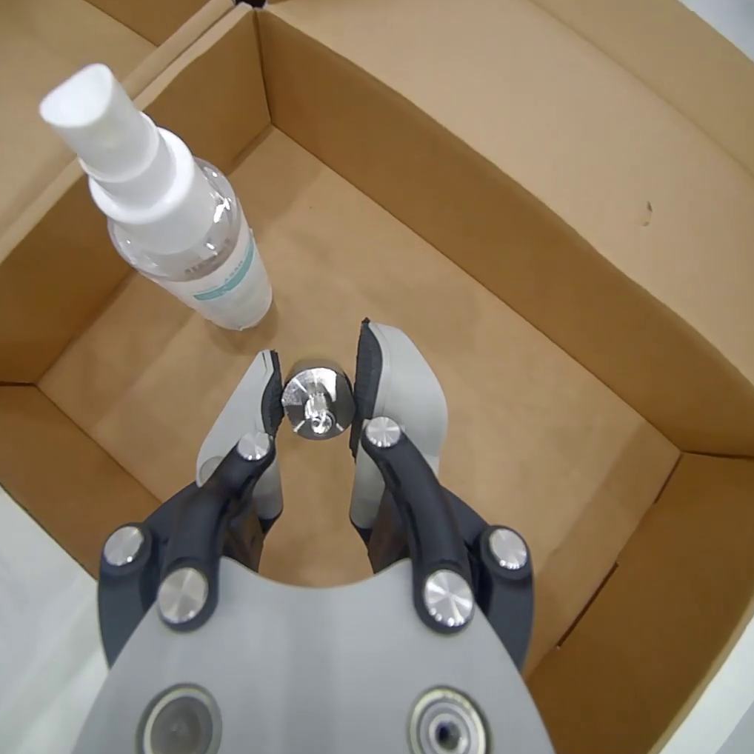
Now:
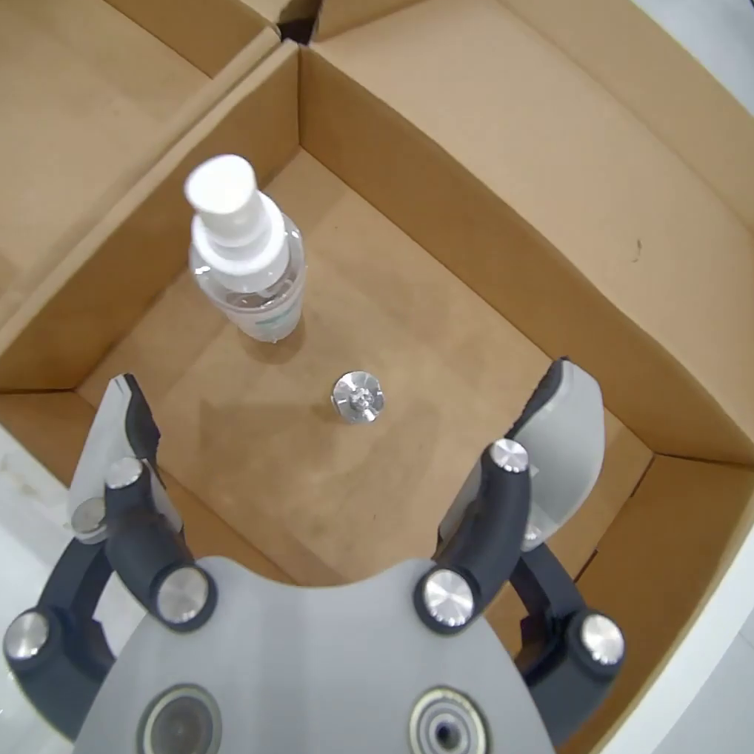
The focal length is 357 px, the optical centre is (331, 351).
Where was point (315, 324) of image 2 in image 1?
[288, 310]
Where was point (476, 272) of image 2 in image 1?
[465, 249]
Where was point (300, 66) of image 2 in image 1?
[258, 31]
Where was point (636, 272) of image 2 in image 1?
[647, 237]
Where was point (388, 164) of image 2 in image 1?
[359, 132]
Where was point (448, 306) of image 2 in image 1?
[436, 288]
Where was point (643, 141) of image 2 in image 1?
[651, 106]
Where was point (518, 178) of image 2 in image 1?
[502, 134]
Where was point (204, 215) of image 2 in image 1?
[65, 136]
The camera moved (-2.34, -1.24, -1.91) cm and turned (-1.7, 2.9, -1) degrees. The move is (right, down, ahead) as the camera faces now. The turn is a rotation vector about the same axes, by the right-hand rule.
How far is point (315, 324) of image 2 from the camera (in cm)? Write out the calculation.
Match in image 1: (288, 310)
Lens distortion: small
Without the rotation = (288, 310) rotated by (1.7, -2.9, 1) degrees = (270, 298)
Disparity in x = 270 - 315 = -45 px
Pixels from centre = 270 - 331 = -61 px
Depth = (focal length · move right - pixels from centre · move ahead) / disparity = (357 · (-2.34) - (-61) · (-1.91)) / (-45) = (-835.38 - 116.51) / (-45) = -951.89 / (-45) = 21.2 cm
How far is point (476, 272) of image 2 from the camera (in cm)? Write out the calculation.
Match in image 1: (465, 249)
Lens distortion: small
Without the rotation = (465, 249) rotated by (1.7, -2.9, 1) degrees = (448, 242)
Disparity in y = 242 - 272 = -30 px
Pixels from centre = 242 - 351 = -109 px
Depth = (focal length · move down - pixels from centre · move ahead) / disparity = (357 · (-1.24) - (-109) · (-1.91)) / (-30) = (-442.68 - 208.19) / (-30) = -650.87 / (-30) = 21.7 cm
